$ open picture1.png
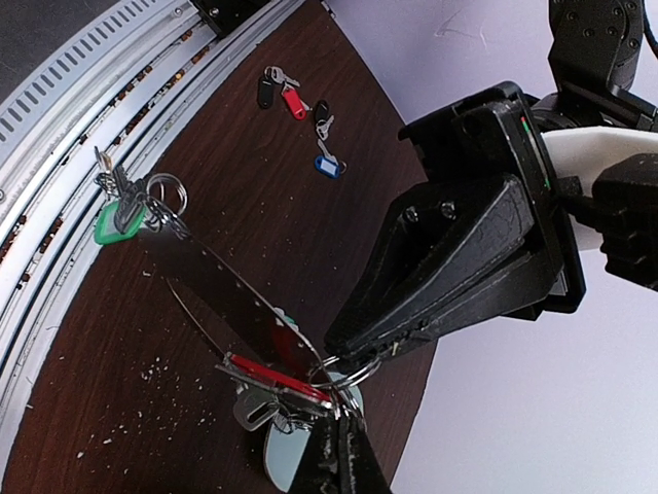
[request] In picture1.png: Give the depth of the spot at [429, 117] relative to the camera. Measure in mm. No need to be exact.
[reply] 134 millimeters.
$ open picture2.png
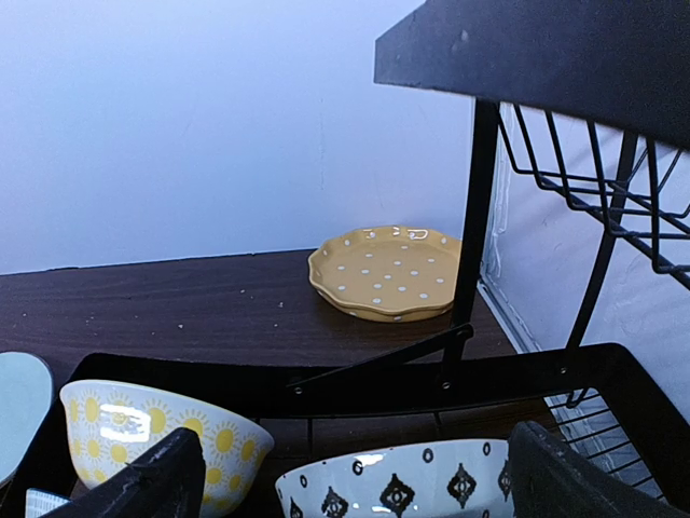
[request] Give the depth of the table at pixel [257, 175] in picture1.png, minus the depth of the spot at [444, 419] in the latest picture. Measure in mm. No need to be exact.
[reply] 166 millimeters.
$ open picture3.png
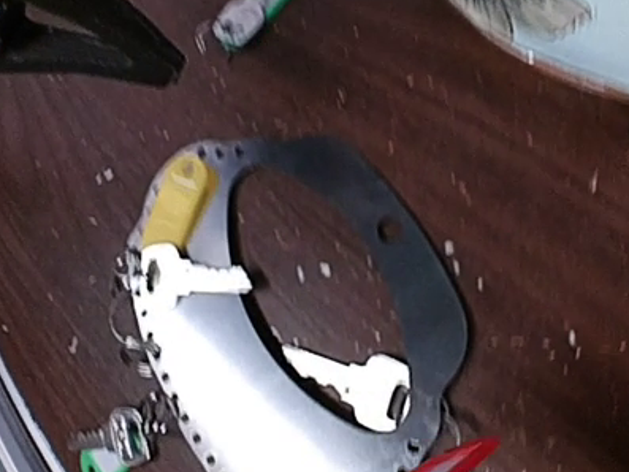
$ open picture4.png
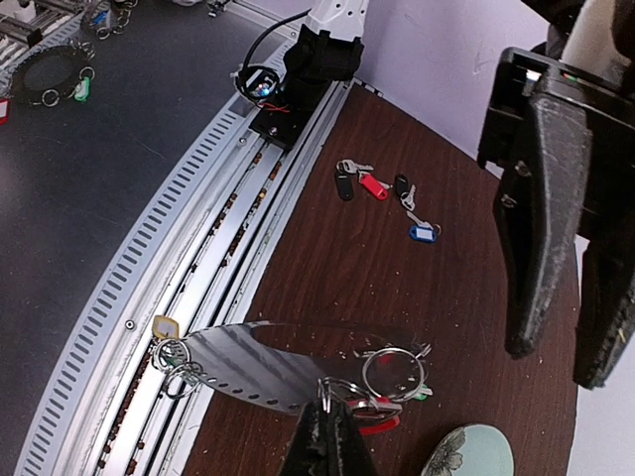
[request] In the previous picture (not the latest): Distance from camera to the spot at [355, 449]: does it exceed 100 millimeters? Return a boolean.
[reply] True
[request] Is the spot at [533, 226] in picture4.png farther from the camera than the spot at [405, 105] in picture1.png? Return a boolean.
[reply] False
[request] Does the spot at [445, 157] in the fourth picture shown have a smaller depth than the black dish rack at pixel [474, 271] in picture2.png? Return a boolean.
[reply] False
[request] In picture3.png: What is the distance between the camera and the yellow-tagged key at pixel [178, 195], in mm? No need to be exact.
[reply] 222 millimeters.
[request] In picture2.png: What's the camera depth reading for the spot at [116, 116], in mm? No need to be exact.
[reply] 402 millimeters.
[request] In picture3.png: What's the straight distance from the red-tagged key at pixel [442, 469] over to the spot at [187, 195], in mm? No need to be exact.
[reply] 155 millimeters.
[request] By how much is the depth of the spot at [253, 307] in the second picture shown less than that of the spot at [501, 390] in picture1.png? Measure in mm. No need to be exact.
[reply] 248 millimeters.
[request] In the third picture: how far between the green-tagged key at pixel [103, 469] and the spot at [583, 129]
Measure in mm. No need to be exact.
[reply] 244 millimeters.
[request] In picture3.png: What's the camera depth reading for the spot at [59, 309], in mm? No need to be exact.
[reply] 251 millimeters.
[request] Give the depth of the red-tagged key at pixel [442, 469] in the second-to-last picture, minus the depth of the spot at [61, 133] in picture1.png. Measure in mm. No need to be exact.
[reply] -133 millimeters.
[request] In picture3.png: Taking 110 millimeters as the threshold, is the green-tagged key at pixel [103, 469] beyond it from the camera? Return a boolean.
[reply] True
